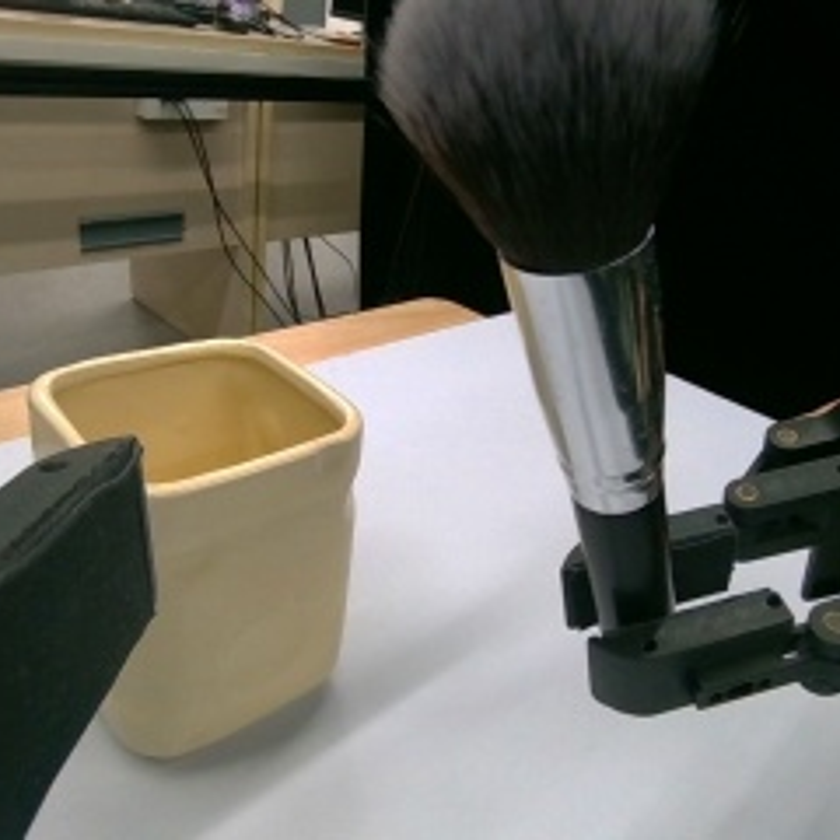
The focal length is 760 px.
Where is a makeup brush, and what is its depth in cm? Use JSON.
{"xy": [537, 89], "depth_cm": 7.5}
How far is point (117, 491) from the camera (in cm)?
8.5
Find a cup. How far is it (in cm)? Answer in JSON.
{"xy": [246, 428], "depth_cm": 28.3}
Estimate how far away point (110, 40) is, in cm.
115.3
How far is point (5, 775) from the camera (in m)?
0.064
